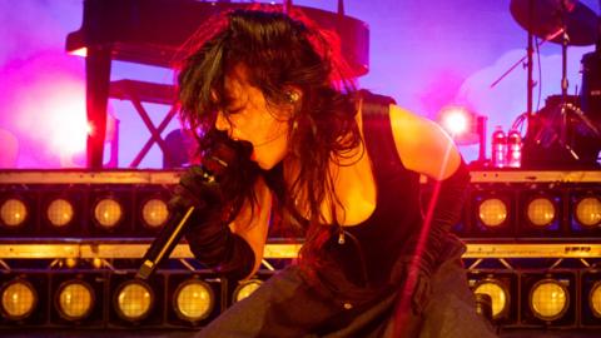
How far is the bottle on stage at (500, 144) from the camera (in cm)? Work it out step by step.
Edge pixels: (499, 125), (499, 167)
Physical size ≈ 28.6 cm
Apparent size = 167 - 125 = 42 px
Focal length ≈ 630 px
Depth = focal length · physical size / apparent size = 630 · 28.6 / 42 = 429.0 cm
